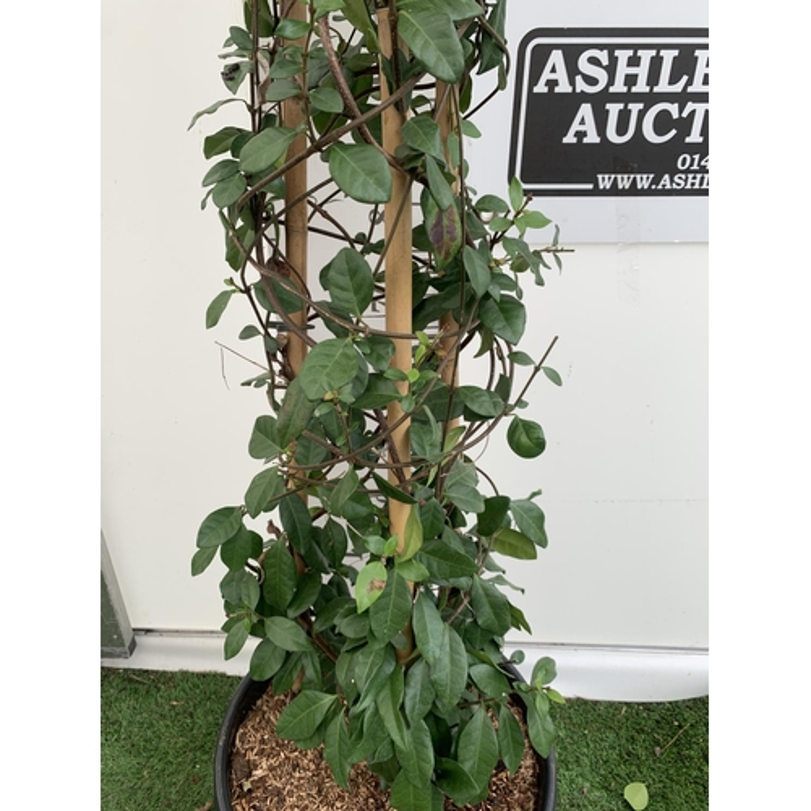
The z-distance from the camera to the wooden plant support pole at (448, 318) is 113 cm.
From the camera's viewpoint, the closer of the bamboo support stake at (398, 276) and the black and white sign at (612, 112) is the bamboo support stake.
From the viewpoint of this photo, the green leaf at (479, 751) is 117 cm away.
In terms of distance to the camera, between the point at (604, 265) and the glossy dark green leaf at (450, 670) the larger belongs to the point at (604, 265).
